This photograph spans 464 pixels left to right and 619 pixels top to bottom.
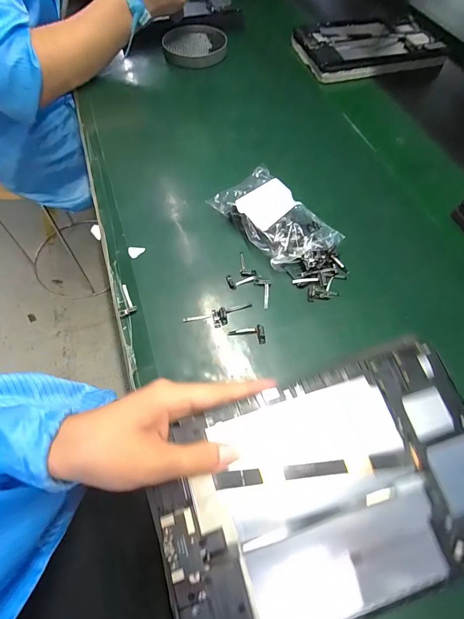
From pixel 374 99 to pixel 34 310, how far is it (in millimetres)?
1174

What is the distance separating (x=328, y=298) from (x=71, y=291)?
3.635ft

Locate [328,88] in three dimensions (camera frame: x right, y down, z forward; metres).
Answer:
(0.173, -0.396, 0.593)

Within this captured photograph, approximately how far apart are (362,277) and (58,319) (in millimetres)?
1081

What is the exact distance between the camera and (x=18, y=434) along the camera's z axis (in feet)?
0.699

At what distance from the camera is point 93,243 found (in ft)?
4.421

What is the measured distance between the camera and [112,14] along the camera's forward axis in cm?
50.5

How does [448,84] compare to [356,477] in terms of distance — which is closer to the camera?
[356,477]

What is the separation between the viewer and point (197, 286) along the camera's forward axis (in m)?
0.355

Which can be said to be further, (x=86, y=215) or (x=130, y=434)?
(x=86, y=215)

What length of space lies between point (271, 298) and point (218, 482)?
18.5 centimetres

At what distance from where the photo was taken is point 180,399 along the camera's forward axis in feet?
0.753

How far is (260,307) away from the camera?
34.5 cm

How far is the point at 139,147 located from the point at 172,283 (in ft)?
1.268

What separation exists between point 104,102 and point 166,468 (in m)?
0.629

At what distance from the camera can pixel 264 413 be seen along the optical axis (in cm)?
25.0

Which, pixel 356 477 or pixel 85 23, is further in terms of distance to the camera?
pixel 85 23

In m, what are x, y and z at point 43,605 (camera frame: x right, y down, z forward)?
(-0.159, 0.250, 0.279)

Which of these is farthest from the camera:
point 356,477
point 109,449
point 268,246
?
point 268,246

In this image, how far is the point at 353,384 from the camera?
262mm

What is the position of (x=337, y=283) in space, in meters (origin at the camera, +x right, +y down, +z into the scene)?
(0.114, -0.028, 0.358)

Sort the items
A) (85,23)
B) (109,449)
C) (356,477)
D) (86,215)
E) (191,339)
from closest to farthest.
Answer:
(109,449)
(356,477)
(191,339)
(85,23)
(86,215)

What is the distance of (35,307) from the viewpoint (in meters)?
1.171
